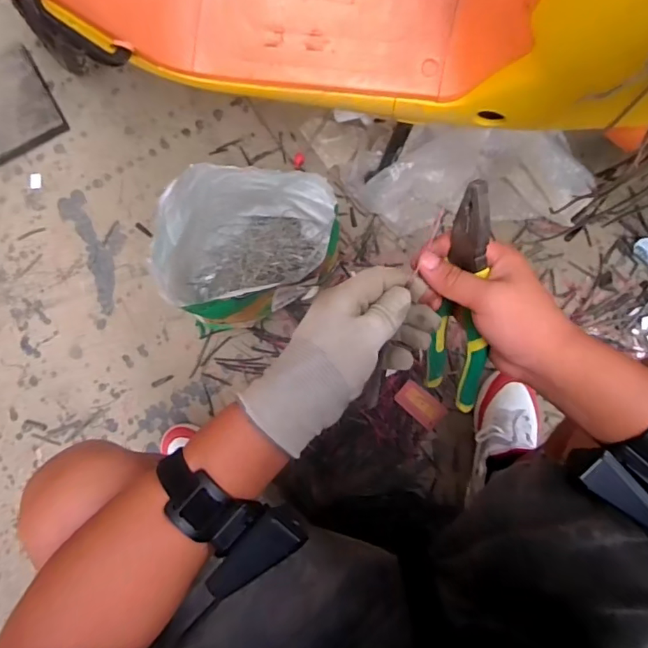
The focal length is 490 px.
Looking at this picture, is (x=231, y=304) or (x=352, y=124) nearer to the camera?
(x=231, y=304)

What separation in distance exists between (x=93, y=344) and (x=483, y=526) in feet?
2.335

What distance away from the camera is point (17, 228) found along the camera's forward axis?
90.2 cm

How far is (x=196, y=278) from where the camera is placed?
2.839 ft

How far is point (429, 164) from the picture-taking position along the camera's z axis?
0.861 m

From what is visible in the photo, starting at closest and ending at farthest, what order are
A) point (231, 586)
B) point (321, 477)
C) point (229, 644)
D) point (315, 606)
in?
point (231, 586), point (229, 644), point (315, 606), point (321, 477)

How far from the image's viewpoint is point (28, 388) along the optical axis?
878 mm

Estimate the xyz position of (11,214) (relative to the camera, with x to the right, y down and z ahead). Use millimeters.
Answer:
(-579, -202, 906)

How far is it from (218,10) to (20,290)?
0.587 metres

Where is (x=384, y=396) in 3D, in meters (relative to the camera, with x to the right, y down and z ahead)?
(0.106, 0.126, 0.855)

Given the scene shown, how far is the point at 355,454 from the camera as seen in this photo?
2.824ft

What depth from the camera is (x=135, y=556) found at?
1.064ft

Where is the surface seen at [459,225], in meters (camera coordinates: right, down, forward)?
(0.100, -0.072, 0.360)

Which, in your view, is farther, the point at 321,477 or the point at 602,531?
the point at 321,477

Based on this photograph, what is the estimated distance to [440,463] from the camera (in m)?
0.859

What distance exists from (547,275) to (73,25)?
2.604 ft

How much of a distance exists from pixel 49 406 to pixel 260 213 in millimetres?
514

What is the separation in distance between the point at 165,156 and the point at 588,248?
791mm

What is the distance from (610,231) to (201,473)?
2.835ft

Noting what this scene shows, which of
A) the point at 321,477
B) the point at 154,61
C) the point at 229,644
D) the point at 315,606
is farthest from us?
the point at 321,477

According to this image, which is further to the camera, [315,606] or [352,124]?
[352,124]

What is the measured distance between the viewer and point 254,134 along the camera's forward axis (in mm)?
914

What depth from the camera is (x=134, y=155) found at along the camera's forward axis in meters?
0.908
